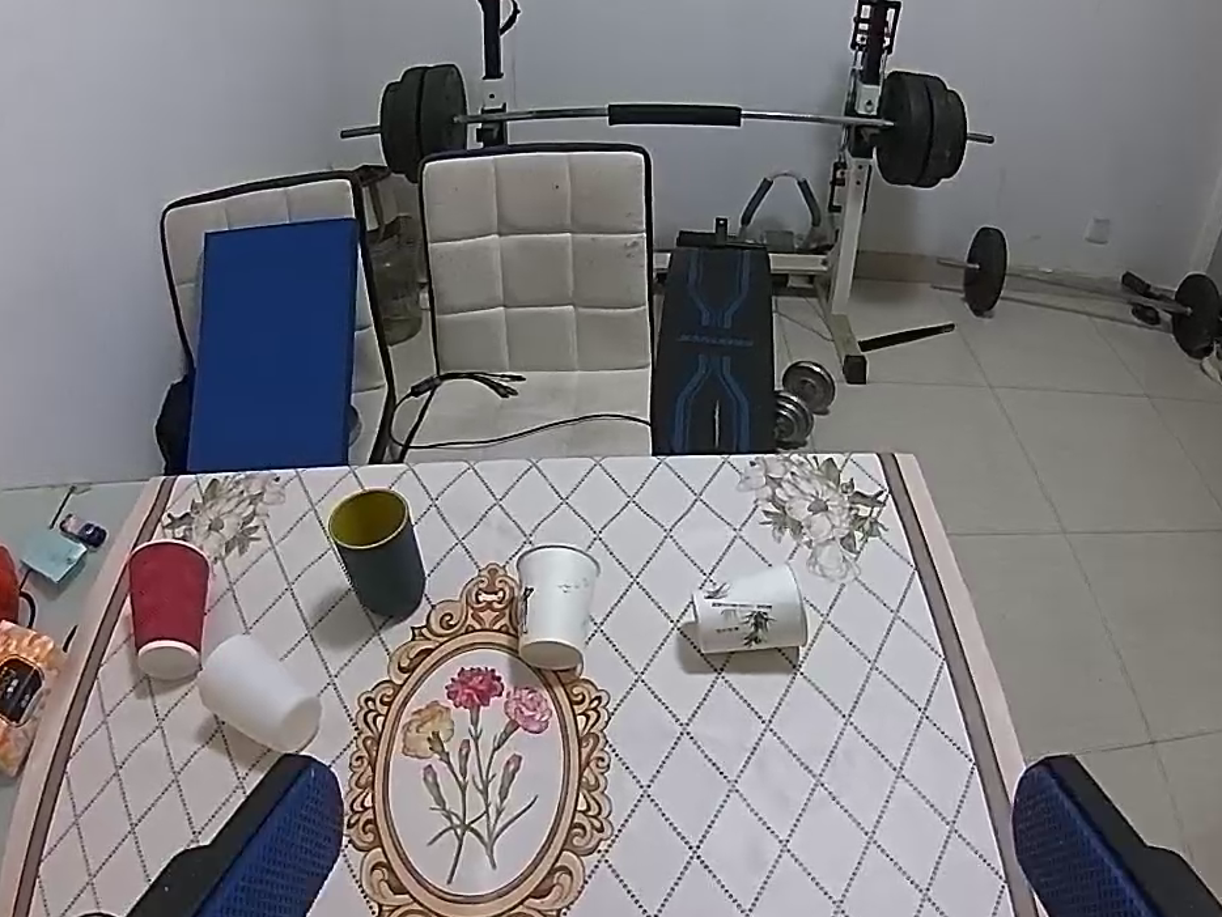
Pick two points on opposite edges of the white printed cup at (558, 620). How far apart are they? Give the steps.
Physical size ≈ 10.6 cm
Endpoints: (558, 544), (558, 671)
Size in pixels = 671 - 544 = 127 px
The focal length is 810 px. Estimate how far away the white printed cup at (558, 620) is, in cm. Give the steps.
Distance from the camera = focal length × physical size / size in pixels = 810 × 10.6 / 127 = 67.6 cm
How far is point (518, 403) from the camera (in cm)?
140.7
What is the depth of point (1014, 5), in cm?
189.2
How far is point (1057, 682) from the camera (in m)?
1.529
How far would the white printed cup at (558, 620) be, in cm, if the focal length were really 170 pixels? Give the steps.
Distance from the camera = focal length × physical size / size in pixels = 170 × 10.6 / 127 = 14.2 cm
